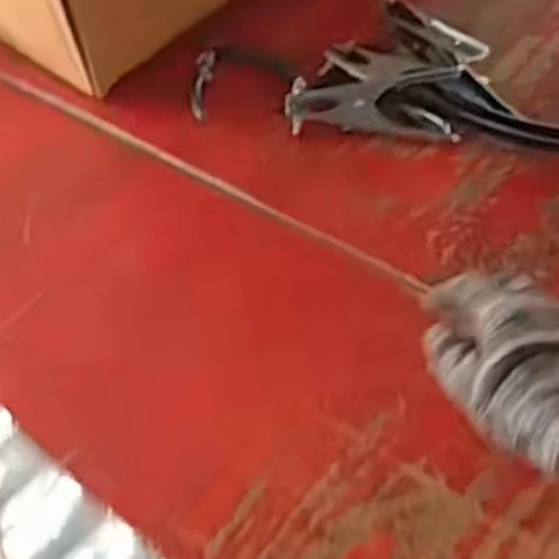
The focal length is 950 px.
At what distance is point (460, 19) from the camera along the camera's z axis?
2.678 feet

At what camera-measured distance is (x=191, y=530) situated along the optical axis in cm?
57.2

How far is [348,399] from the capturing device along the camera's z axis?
2.008 ft

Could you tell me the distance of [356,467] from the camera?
1.915ft

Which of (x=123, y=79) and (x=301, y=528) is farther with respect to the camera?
(x=123, y=79)

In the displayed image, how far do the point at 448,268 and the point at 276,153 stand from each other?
17.3cm

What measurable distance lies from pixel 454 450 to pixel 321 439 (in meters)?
0.079

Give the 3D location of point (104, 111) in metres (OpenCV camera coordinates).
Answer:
(-0.146, -0.141, 0.779)

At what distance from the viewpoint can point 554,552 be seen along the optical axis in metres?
0.542

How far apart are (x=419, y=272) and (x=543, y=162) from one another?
123 millimetres

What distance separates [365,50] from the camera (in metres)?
0.783

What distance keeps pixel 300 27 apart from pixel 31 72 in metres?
0.243

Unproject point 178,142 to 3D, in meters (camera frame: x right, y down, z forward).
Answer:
(-0.082, -0.112, 0.760)

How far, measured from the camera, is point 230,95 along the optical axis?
0.773m

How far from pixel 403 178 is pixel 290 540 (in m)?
0.289

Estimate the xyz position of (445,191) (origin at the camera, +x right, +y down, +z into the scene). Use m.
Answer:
(0.122, -0.065, 0.703)

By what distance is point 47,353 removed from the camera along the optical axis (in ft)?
2.157

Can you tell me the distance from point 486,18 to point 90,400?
0.462m

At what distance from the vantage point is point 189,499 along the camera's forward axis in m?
0.586

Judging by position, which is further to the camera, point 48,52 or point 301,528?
point 48,52
